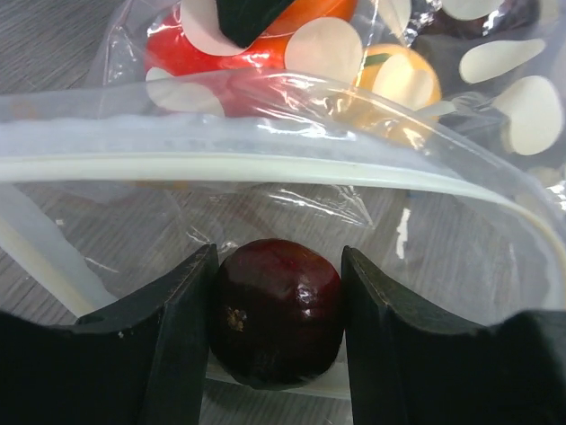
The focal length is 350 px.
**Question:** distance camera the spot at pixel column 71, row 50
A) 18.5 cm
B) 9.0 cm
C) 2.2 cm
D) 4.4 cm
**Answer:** A

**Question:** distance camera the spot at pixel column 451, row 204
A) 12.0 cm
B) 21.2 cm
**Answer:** B

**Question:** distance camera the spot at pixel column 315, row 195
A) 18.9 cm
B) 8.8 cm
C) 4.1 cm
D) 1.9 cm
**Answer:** A

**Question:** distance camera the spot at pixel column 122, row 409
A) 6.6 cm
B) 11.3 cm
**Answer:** A

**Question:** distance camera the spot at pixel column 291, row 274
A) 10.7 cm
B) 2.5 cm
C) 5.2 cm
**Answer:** A

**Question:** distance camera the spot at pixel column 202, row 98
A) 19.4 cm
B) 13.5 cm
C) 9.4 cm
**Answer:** B

